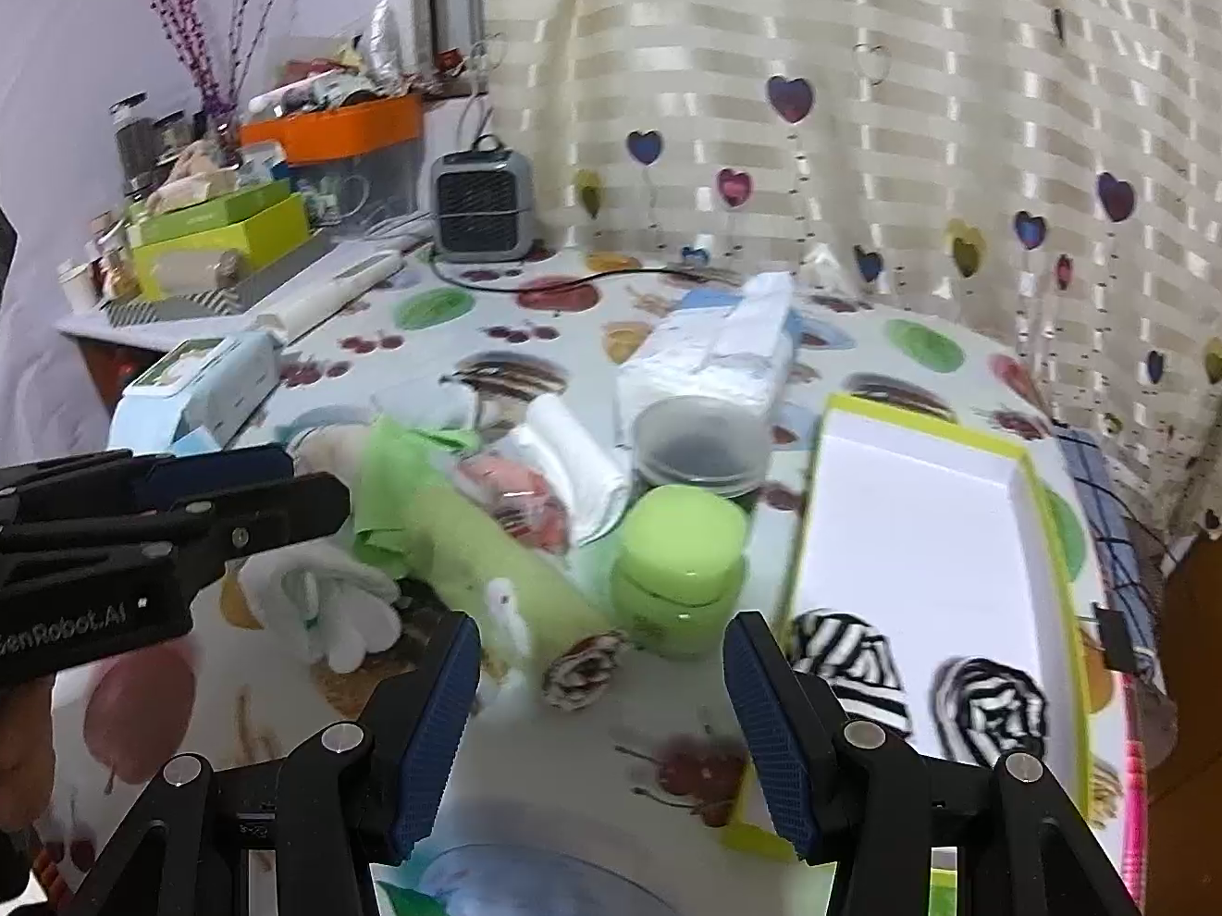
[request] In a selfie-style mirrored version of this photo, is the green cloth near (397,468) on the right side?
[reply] Yes
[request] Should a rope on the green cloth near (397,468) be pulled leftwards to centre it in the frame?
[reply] No
